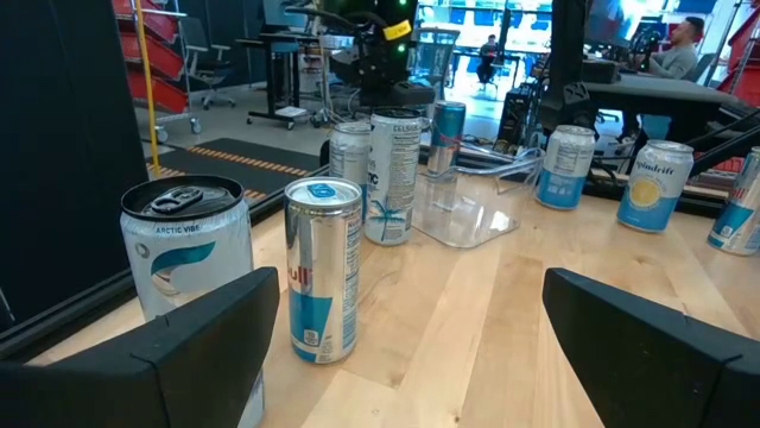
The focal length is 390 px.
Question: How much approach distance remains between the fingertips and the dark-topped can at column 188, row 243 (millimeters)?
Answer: 60

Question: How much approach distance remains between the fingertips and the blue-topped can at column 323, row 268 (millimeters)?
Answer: 136

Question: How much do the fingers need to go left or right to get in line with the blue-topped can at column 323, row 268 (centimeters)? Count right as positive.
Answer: -5.1

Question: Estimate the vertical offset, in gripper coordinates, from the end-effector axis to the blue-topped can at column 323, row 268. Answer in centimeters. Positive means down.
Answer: 6.4

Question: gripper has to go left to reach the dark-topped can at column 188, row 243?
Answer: Yes.

